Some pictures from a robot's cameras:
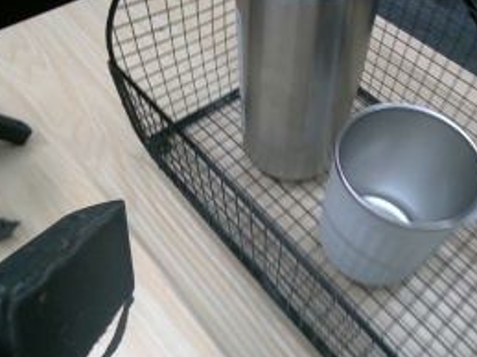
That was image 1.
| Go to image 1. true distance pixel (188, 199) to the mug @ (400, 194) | 6.7 in |
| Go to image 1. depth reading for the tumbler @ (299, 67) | 9.2 in |
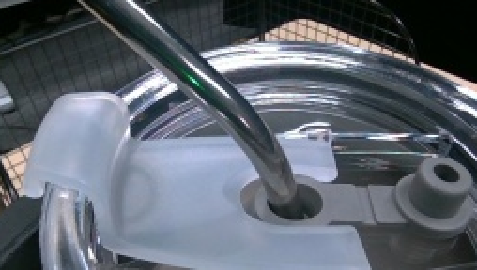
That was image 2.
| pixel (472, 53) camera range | 37.5 in |
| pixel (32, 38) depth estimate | 83.9 in |
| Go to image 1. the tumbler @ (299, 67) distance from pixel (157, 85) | 8.7 in |
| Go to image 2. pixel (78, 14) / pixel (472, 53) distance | 79.9 in |
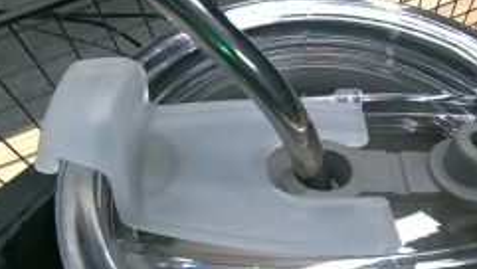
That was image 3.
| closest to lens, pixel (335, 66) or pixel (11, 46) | Pixel (335, 66) |
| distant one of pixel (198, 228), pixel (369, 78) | Pixel (369, 78) |
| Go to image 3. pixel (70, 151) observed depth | 3.0 in |
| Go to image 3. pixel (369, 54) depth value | 5.2 in |
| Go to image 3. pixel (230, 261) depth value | 3.1 in |
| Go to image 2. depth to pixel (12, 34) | 85.1 in |
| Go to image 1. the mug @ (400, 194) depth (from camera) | 12.0 in |
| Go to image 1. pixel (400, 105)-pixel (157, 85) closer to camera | Pixel (400, 105) |
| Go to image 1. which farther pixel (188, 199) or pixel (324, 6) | Pixel (188, 199) |
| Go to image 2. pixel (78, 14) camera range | 91.2 in |
